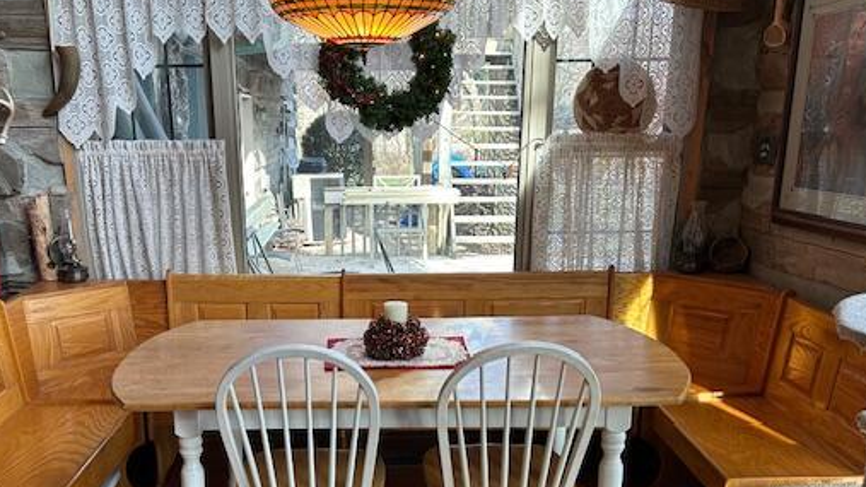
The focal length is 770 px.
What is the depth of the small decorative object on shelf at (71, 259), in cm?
325.8
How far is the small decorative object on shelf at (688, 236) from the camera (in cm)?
329.3
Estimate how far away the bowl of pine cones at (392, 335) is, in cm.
235.4
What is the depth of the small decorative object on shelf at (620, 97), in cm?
320.5
